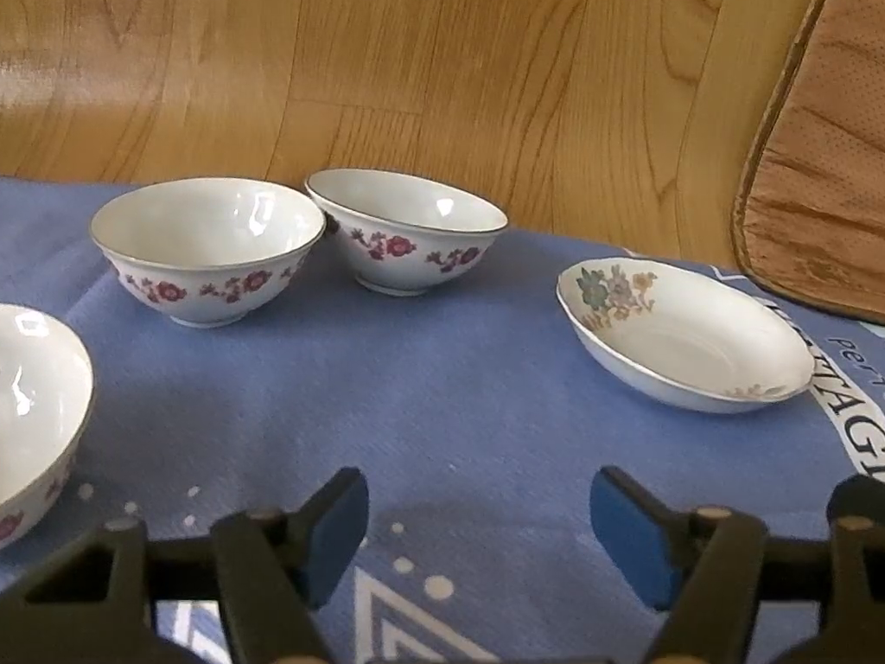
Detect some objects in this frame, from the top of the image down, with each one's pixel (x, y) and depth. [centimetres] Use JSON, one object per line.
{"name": "white floral bowl", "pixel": [399, 234], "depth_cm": 24.5}
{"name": "white floral bowl", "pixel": [199, 252], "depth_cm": 25.1}
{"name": "white floral plate", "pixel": [678, 337], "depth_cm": 29.4}

